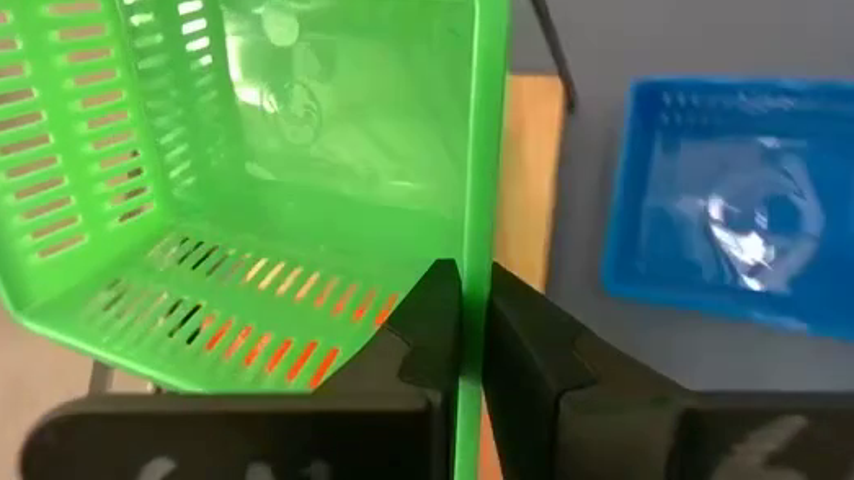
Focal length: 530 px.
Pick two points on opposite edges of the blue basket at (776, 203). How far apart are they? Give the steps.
Real size ≈ 12.0 cm
Edge pixels: (769, 324), (783, 80)
Size in the image = √((783 − 769)² + (324 − 80)²) = 244 px
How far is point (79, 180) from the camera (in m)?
0.17
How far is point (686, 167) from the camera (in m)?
0.31
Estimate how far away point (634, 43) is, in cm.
33.2
